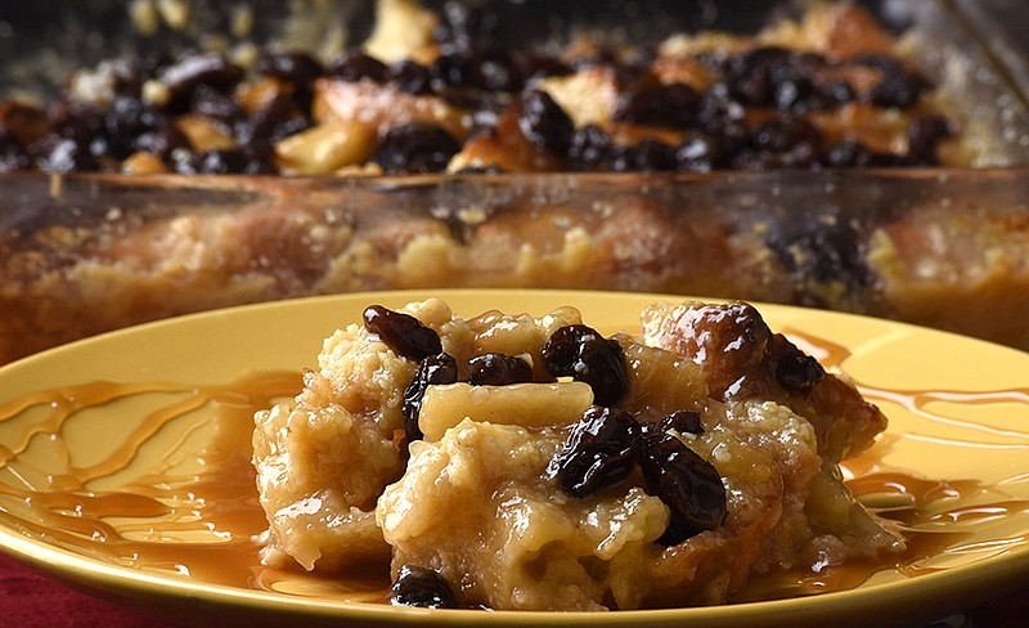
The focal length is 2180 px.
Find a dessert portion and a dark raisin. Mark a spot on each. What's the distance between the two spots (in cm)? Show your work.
Dessert portion: pixel (567, 458), depth ≈ 36.4 cm
Dark raisin: pixel (683, 488), depth ≈ 35.9 cm
Gap across the image ≈ 1.9 cm
Depth gap = 36.4 - 35.9 = 0.5 cm
Total distance = sqrt(gap across the image^2 + depth gap^2) = sqrt(1.9^2 + 0.5^2) = 2.0 cm
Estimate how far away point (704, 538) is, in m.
0.36
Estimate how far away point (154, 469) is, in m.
0.42
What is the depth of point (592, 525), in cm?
35.9
